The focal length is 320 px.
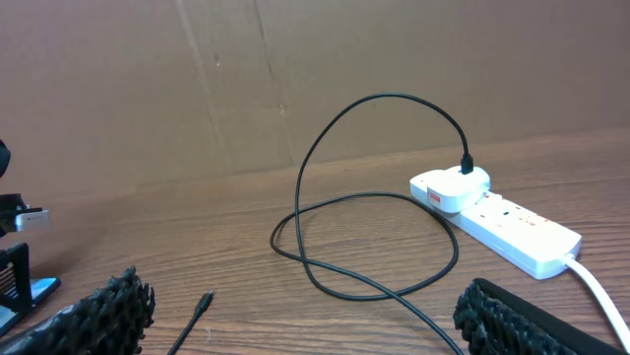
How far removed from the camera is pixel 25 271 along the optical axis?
1.244 feet

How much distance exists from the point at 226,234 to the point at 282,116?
25.9cm

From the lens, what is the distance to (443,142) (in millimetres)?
598

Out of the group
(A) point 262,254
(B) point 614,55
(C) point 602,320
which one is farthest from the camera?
(B) point 614,55

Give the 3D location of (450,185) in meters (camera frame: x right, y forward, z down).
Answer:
(0.162, 0.374, 0.012)

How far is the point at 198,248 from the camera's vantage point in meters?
0.46

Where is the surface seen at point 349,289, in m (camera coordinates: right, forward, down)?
(0.040, 0.334, 0.119)

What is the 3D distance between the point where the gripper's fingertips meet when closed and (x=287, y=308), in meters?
0.26

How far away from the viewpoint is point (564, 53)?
0.51 m

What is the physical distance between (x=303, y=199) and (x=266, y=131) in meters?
0.19

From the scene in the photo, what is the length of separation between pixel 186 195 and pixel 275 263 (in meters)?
0.32

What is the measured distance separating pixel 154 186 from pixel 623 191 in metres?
0.80

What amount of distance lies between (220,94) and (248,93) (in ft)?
0.19

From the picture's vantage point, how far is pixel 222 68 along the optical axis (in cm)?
60.3

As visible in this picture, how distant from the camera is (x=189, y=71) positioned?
0.61 metres

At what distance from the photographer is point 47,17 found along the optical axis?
0.61 meters

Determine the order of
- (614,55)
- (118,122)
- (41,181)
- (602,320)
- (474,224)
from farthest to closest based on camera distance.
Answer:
(41,181) > (118,122) > (614,55) > (474,224) > (602,320)

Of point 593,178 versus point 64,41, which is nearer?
point 593,178

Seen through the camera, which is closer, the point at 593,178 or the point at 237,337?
the point at 237,337

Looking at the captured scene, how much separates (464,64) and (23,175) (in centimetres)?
102.5

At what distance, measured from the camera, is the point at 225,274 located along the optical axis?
395mm

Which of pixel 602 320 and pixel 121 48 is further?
pixel 121 48

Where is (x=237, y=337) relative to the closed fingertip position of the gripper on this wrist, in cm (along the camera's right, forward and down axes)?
(-7.2, 21.3, 12.2)

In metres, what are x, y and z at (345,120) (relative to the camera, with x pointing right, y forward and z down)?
(0.063, 0.609, -0.105)

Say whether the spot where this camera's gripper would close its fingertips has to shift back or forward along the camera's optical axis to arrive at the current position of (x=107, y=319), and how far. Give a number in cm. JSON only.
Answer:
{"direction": "back", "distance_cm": 2.1}

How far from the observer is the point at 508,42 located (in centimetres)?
51.5

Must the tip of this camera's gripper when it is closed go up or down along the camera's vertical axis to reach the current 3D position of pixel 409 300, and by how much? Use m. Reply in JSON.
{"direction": "down", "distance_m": 0.085}
